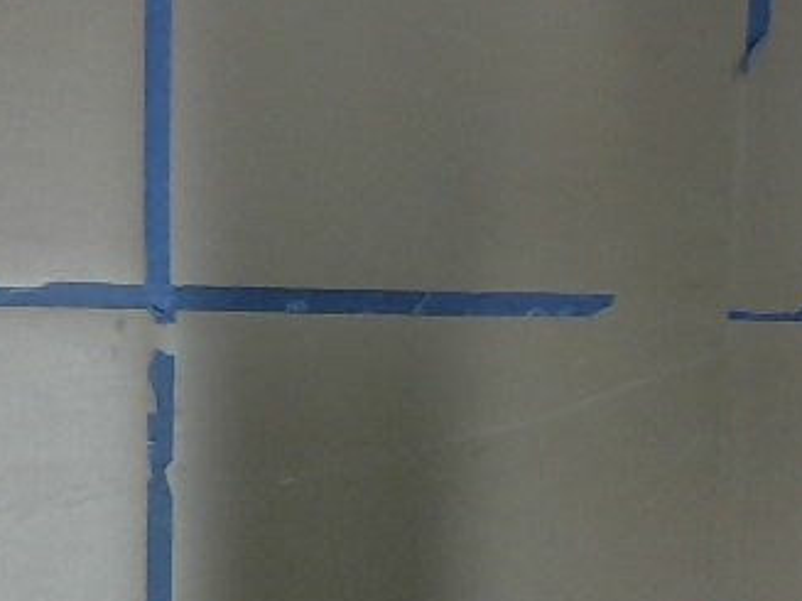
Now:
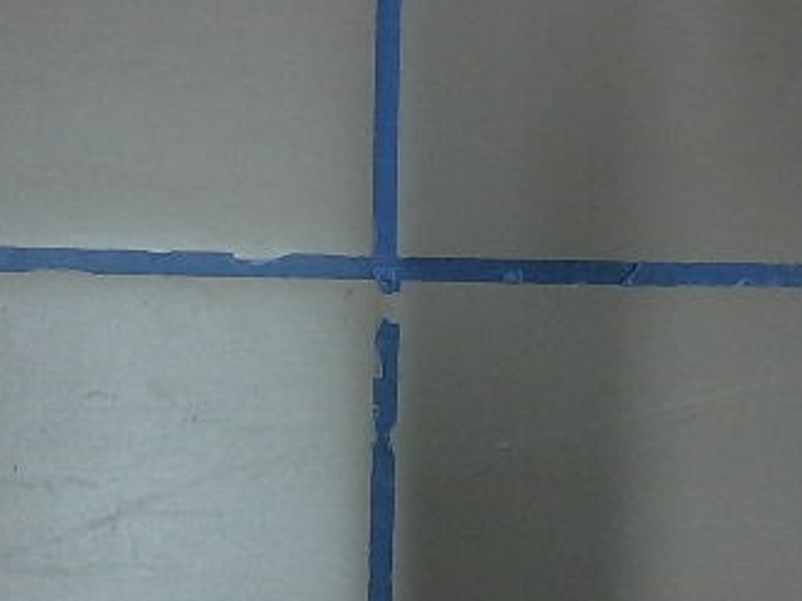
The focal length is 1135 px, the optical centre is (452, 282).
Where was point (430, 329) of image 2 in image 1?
[209, 361]
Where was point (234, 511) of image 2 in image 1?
out of view
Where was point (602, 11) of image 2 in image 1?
[388, 33]
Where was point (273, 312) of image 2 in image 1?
[38, 344]
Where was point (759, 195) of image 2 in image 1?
[548, 223]
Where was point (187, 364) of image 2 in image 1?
out of view
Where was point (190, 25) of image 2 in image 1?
out of view
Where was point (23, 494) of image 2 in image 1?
out of view
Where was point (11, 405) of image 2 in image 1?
out of view
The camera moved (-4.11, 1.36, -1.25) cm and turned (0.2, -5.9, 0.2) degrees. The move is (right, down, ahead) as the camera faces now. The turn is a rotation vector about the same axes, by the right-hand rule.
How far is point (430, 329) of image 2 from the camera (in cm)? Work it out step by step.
In image 1: (209, 361)
Lens distortion: small
Corrected for the turn = (209, 361) rotated by (-0.2, 5.9, -0.2) degrees = (329, 364)
Disparity in x = 329 - 430 = -101 px
Pixels from centre = 329 - 452 = -123 px
Depth = (focal length × move right - pixels from centre × move ahead) / disparity = (1135 × (-4.11) - (-123) × (-1.25)) / (-101) = (-4664.85 - 153.75) / (-101) = -4818.6 / (-101) = 47.7 cm
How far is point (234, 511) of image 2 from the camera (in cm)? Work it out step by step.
In image 1: out of view, so can't triangulate
Depth ≈ 47.7 cm
